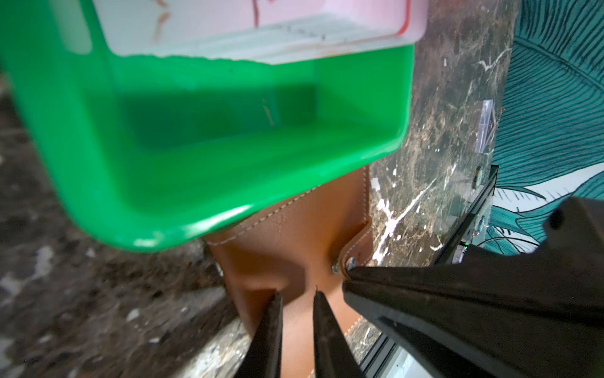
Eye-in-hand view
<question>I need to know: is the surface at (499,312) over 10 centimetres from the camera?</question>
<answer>no</answer>
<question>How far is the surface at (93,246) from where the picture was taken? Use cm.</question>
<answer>6 centimetres, roughly.</answer>
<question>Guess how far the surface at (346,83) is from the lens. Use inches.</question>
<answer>Depth: 4 inches.</answer>
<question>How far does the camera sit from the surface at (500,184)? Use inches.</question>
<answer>The depth is 20 inches.</answer>
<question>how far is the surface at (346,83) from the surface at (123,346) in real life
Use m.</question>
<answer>It comes to 0.12 metres.</answer>
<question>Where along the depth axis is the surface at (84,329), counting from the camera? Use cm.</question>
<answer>Maybe 6 centimetres.</answer>
